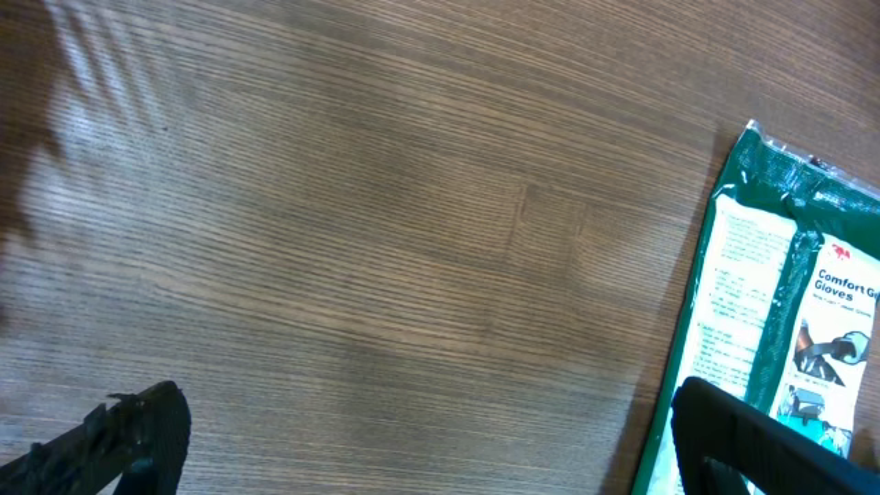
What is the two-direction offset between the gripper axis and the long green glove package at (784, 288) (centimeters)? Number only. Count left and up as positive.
[-20.6, -6.5]
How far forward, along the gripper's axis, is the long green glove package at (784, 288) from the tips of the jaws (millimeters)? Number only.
156
